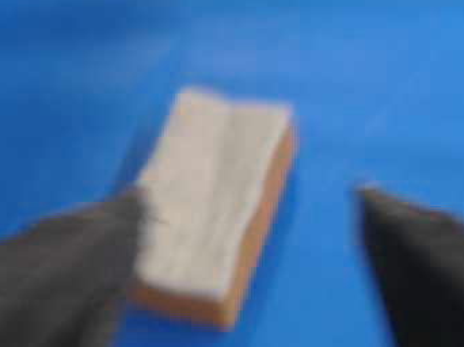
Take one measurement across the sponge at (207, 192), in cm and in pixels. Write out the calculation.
Physical size ≈ 10.2 cm
Opposite edges: (166, 315), (238, 100)
Apparent size = √((238 − 166)² + (315 − 100)²) = 227 px
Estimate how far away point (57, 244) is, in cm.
12.4
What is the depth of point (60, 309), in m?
0.121
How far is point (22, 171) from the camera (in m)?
0.418
